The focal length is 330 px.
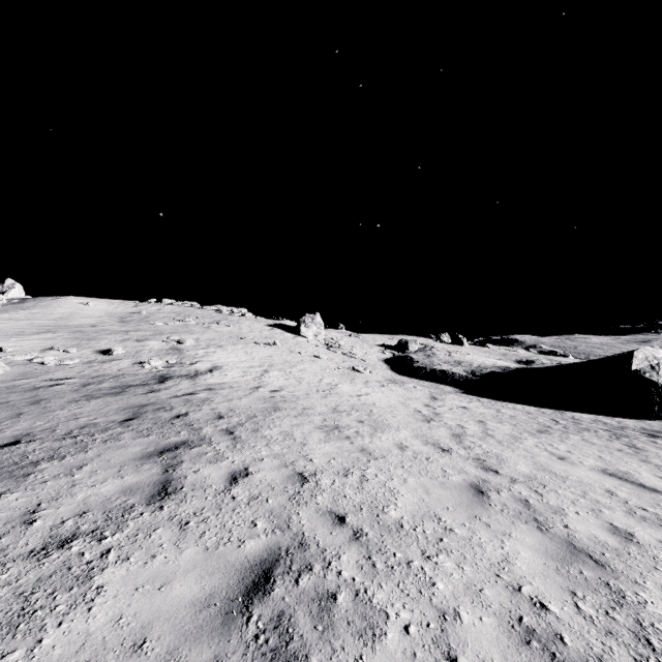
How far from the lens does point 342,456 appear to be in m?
6.95

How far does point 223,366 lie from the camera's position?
771 inches

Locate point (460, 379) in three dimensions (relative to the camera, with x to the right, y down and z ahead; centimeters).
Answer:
(1094, 406, 2791)

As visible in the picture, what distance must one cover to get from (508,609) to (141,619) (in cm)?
335

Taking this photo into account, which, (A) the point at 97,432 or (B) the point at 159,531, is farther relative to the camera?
(A) the point at 97,432

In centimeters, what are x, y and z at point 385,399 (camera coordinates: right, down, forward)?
(254, 321, 1545)

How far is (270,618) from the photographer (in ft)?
9.63

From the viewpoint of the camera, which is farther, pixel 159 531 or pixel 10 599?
pixel 159 531

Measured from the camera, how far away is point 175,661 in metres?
2.53

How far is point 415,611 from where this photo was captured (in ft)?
10.0

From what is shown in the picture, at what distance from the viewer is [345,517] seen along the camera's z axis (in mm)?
4531

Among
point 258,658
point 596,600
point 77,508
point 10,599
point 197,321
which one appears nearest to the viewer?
point 258,658

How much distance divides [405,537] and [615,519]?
369 cm

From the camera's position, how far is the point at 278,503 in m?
4.83

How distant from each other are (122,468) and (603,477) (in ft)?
31.6

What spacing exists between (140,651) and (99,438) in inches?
222

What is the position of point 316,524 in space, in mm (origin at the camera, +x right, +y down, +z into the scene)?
(-197, 2543, 4340)

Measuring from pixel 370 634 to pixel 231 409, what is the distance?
803 centimetres

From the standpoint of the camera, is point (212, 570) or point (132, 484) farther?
point (132, 484)

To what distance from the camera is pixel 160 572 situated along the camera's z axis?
11.2ft

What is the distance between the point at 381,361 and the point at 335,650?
32.9 metres

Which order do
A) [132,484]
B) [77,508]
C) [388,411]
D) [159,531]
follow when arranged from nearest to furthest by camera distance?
[159,531], [77,508], [132,484], [388,411]

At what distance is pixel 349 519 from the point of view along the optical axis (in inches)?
177
